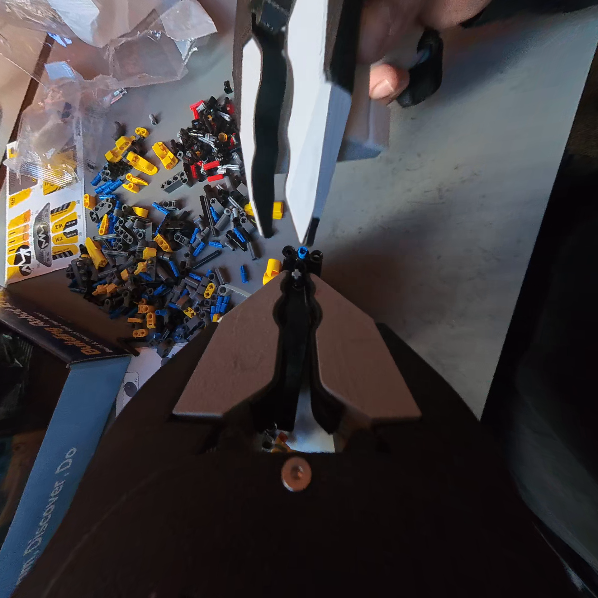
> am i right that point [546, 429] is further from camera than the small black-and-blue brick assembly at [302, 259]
yes
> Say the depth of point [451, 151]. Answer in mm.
197
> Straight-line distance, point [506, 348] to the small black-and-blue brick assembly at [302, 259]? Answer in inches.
6.3
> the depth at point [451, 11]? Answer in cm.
13.2
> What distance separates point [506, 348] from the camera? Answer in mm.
177
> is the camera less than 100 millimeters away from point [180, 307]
no
